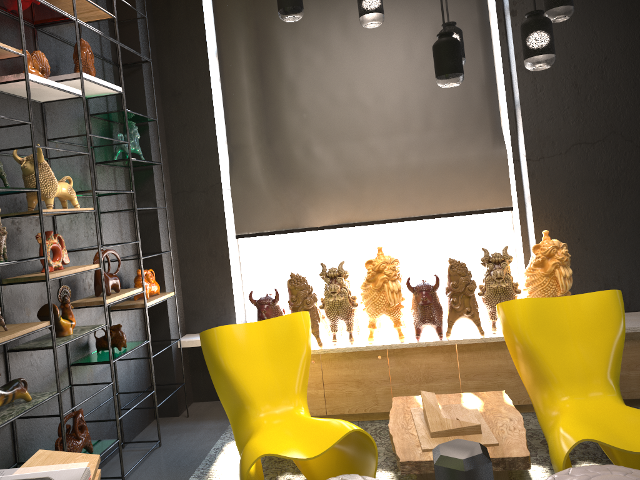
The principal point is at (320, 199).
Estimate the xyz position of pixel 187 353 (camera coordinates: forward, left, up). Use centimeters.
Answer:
(452, 109, -126)

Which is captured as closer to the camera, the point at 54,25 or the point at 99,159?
the point at 54,25

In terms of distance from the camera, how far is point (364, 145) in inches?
171

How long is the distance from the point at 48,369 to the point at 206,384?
5.42 ft

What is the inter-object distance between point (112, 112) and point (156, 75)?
872mm

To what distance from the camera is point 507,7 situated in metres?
4.02

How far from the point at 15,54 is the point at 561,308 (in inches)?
121

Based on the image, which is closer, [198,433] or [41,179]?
[41,179]

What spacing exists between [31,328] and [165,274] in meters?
1.70

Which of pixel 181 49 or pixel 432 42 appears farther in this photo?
pixel 181 49

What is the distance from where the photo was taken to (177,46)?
4543 millimetres

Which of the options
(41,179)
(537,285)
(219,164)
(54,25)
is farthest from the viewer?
(219,164)

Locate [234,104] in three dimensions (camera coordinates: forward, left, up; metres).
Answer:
(4.48, 0.70, 0.78)

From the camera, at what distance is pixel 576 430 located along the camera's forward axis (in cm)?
234

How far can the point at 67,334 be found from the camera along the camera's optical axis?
2.97 m

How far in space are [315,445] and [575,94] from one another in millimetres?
2936

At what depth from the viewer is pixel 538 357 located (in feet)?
9.34

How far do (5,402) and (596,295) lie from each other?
2.92 m

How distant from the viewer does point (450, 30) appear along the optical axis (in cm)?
274

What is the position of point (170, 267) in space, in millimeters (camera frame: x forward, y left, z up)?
(4380, 1186, -538)

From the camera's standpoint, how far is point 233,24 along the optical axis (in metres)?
4.48

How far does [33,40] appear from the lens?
10.7ft

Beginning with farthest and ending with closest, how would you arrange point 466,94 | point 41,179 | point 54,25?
1. point 466,94
2. point 54,25
3. point 41,179
